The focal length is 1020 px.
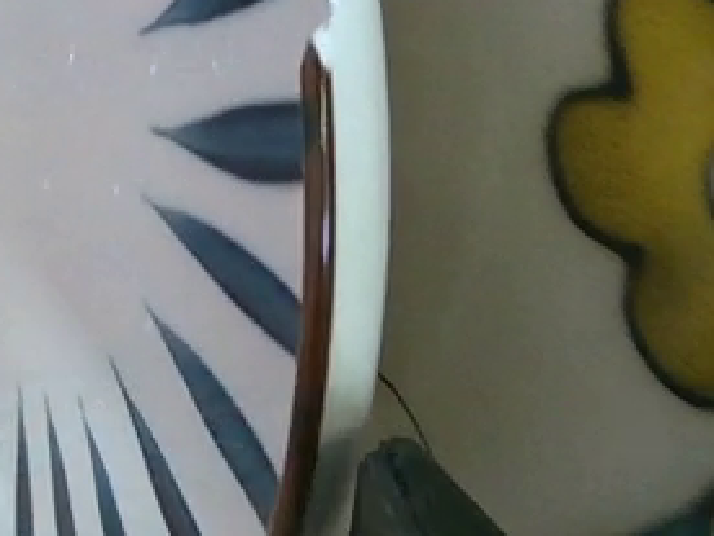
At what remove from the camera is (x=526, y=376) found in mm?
121

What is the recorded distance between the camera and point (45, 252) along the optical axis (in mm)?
172

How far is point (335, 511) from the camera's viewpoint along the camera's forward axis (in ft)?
0.328

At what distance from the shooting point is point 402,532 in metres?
0.081

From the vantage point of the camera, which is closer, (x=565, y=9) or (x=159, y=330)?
(x=565, y=9)

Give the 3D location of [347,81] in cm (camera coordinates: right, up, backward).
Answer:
(-0.1, 1.6, -8.5)

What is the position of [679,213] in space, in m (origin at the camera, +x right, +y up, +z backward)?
(0.030, 0.006, -0.103)

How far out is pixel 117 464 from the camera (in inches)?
6.11

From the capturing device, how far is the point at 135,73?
141mm

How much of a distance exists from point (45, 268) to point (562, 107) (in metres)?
0.099

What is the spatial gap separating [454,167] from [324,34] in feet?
0.144

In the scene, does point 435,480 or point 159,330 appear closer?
point 435,480

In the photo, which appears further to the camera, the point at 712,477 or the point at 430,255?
the point at 430,255

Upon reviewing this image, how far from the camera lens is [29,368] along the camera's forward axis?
177 mm

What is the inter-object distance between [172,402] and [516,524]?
48mm

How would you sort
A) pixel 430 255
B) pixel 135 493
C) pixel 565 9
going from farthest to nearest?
pixel 135 493, pixel 430 255, pixel 565 9

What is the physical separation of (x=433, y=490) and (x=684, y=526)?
3.5cm

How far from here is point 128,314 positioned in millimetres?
152

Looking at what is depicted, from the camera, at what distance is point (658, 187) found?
104 millimetres

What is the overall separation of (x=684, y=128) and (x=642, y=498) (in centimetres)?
3.8

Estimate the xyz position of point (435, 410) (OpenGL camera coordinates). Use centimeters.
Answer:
(0.9, -1.7, -13.4)

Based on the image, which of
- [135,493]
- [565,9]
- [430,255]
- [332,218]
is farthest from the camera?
[135,493]
